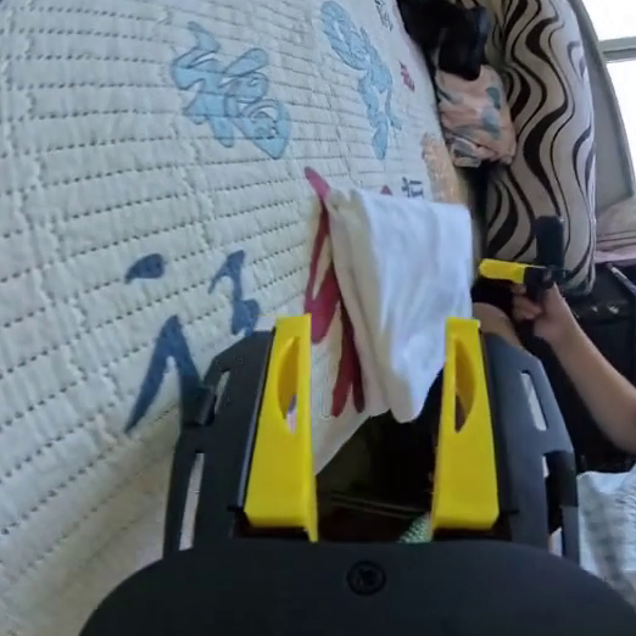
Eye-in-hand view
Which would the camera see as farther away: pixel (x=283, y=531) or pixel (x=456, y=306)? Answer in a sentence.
Pixel (x=456, y=306), it's more distant.
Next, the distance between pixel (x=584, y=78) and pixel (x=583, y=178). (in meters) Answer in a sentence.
I get 0.423 m.
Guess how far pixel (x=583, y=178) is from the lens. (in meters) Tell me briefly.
Maybe 0.761 m.
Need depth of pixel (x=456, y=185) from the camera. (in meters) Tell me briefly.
0.732 m.
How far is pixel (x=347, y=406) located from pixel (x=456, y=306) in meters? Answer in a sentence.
They're about 0.208 m apart.
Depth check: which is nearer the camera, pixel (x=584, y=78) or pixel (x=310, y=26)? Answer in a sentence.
Pixel (x=310, y=26) is closer to the camera.
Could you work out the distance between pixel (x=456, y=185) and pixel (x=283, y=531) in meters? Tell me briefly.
Estimated: 0.828 m.
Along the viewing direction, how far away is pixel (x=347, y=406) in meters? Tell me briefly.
Somewhere near 0.306 m.
